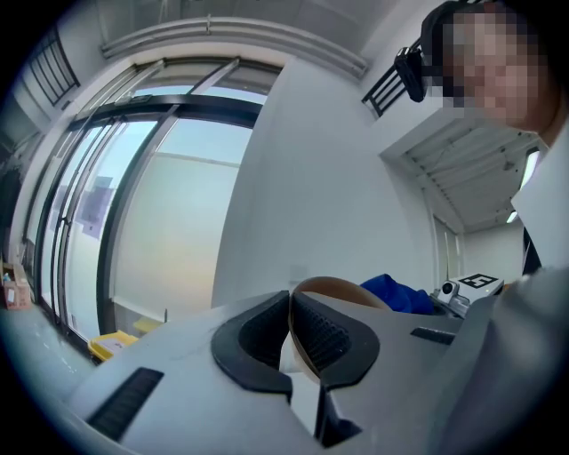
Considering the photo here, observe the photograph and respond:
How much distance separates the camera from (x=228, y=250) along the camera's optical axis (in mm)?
537

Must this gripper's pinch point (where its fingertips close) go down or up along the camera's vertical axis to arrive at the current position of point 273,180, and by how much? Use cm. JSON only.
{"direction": "up", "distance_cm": 29.4}

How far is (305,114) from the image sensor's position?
2.988 feet

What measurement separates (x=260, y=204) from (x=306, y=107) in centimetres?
101.9

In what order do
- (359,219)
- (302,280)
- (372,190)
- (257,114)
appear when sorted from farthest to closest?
(257,114) > (372,190) > (359,219) > (302,280)

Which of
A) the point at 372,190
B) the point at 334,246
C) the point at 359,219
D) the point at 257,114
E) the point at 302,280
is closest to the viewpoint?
the point at 302,280

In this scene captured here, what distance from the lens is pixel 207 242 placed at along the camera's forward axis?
80.6 cm

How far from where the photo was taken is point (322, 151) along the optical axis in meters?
0.85

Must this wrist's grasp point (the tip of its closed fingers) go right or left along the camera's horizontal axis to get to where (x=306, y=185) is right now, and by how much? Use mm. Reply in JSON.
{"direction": "right", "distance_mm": 99}

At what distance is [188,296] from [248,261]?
22.34 inches

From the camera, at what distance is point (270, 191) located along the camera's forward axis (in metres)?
0.67

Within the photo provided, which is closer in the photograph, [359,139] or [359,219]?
[359,219]

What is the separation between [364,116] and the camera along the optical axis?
1.28 metres

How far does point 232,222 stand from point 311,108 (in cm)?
119.2

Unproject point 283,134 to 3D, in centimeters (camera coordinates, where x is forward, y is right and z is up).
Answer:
(78.4, -2.8, 60.3)

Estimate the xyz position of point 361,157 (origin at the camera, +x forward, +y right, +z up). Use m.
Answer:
(0.990, 0.630, 0.584)

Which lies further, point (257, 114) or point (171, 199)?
point (257, 114)

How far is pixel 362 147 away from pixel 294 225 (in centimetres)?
104.5

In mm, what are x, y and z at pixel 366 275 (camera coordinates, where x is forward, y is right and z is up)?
(739, 493, -312)

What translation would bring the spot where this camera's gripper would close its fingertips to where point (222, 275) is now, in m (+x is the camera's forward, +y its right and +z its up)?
(0.394, -0.275, -0.153)

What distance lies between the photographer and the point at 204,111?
0.95 meters

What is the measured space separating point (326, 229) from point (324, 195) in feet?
0.67

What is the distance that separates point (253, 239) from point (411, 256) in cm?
135.3

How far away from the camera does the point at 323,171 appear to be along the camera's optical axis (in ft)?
2.65

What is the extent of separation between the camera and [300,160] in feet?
2.54

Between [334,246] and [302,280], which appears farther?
[334,246]

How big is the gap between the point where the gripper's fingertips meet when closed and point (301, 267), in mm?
548
